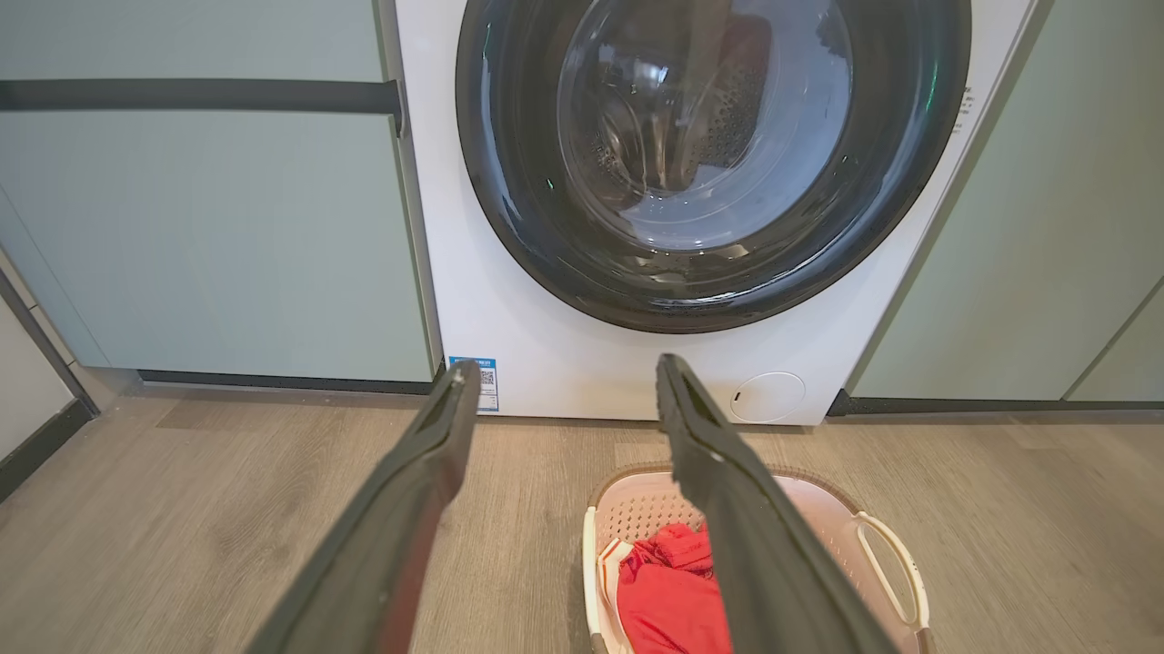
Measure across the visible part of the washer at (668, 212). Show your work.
Actual size: about 59.8 cm
Edges: (423, 212), (935, 212)
Apparent size = 935 - 423 = 512 px
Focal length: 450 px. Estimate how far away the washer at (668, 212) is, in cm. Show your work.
Depth = focal length * actual size / apparent size = 450 * 59.8 / 512 = 52.6 cm
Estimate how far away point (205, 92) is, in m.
0.440
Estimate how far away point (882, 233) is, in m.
0.483
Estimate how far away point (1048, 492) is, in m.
0.671
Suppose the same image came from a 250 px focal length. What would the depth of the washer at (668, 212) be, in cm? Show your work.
Depth = focal length * actual size / apparent size = 250 * 59.8 / 512 = 29.2 cm
